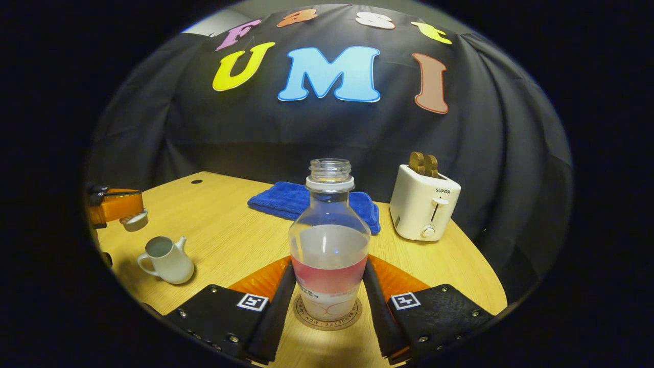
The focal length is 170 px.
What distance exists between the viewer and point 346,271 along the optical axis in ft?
0.324

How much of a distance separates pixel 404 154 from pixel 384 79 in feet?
0.924

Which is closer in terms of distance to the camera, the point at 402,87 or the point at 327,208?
the point at 327,208

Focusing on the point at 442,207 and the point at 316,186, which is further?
the point at 442,207

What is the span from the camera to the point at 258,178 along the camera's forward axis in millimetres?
580

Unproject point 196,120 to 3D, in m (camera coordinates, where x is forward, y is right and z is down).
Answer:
(0.540, -0.635, -0.374)

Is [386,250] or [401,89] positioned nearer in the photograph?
[386,250]

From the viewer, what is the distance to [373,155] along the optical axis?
46.9 cm

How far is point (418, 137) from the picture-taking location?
42.5cm

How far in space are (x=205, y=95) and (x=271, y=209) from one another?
731mm

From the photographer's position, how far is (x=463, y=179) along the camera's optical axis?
1.378 feet

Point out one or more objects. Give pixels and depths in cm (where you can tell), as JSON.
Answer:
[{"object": "clear water bottle", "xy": [329, 239]}, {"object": "folded blue towel", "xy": [306, 202]}, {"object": "wooden table", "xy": [230, 235], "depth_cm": 27.9}, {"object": "white toaster", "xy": [424, 204], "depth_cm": 27.7}, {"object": "round cork coaster", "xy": [327, 318]}, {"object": "white teapot", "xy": [166, 261]}]

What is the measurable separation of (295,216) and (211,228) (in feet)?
0.652

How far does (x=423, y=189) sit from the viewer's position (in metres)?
0.273

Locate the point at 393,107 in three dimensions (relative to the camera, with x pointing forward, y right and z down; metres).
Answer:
(0.408, 0.197, -0.276)

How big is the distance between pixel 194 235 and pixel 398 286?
368mm

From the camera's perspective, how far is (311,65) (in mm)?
405

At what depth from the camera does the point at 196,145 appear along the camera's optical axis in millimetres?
573
